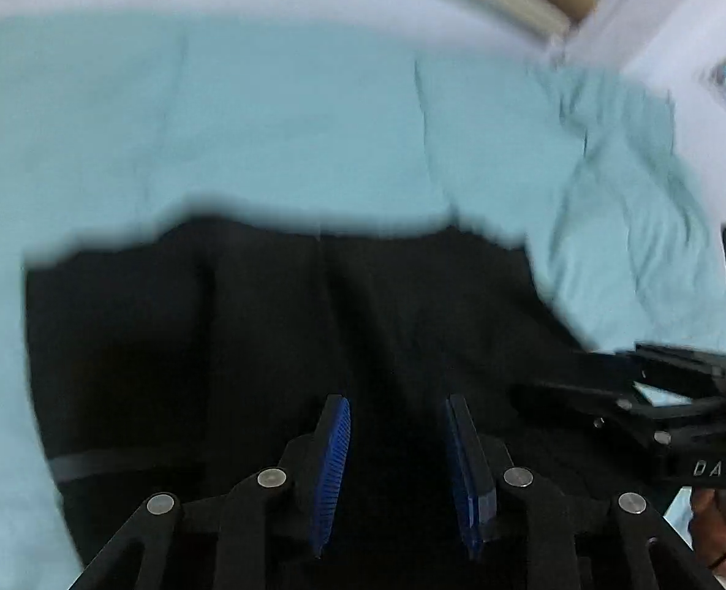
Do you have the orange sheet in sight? no
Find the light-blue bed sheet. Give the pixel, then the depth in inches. (222, 121), 15.3 inches
